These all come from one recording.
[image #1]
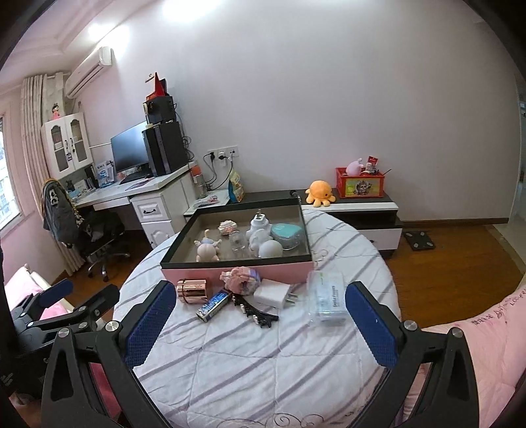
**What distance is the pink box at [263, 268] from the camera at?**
The pink box at [263, 268] sits about 327 mm away.

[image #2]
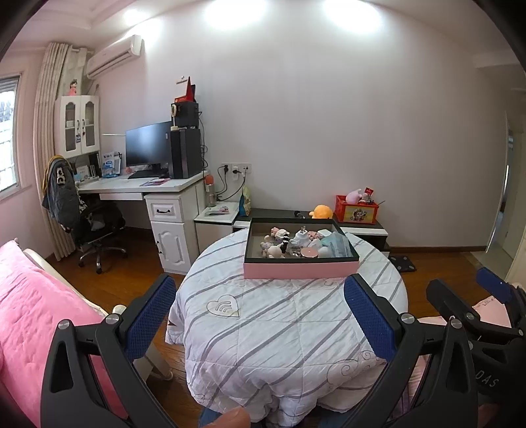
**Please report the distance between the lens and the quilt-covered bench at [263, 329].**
I'd say 328 mm.

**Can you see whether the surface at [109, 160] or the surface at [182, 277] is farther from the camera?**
The surface at [109, 160] sits farther back.

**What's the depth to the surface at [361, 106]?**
It's roughly 1337 mm from the lens.

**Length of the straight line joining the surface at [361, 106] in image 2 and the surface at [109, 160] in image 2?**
Around 2577 mm, point to point.

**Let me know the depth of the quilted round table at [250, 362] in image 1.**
223 mm, roughly.

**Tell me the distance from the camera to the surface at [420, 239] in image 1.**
Maybe 1309 mm.

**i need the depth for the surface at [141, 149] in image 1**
It's 1423 mm away.

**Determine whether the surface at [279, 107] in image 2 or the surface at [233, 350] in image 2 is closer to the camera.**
That's the surface at [233, 350] in image 2.

